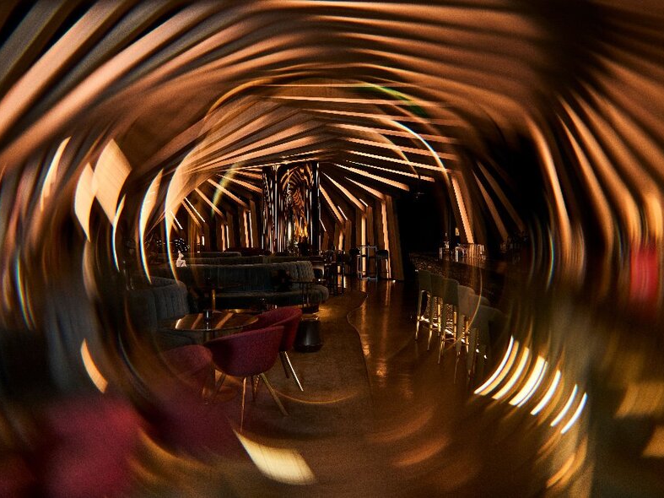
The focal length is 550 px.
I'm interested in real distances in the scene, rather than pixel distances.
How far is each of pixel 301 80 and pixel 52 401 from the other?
15.1 ft

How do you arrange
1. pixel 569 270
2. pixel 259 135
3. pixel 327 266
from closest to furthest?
1. pixel 569 270
2. pixel 259 135
3. pixel 327 266

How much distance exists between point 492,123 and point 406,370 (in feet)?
11.6

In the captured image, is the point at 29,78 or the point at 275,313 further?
the point at 275,313

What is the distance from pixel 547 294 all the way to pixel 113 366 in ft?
16.5

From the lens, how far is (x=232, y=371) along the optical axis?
3795 mm

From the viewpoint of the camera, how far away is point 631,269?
195 inches

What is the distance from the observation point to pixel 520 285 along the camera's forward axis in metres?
5.29

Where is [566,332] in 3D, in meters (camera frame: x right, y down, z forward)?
(2.21, 0.79, 5.22)

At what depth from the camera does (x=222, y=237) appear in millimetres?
22761

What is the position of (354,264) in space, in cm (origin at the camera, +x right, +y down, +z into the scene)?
(67, 46, 1627)

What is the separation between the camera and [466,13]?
12.5 feet

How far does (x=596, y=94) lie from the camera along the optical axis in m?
4.11

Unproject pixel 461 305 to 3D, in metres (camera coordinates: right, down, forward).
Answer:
(1.11, 0.49, 4.71)

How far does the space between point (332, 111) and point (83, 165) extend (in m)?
3.69

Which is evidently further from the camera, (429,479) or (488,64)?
(488,64)

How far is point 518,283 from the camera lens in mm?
5059

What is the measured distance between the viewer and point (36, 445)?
9.39 ft

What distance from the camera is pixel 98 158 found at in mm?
7471

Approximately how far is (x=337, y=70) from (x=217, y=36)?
2.15 meters

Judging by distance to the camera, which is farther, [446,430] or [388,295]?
[388,295]

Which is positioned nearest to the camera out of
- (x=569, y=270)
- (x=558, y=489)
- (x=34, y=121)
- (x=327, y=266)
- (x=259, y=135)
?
(x=558, y=489)

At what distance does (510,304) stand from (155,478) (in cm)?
339
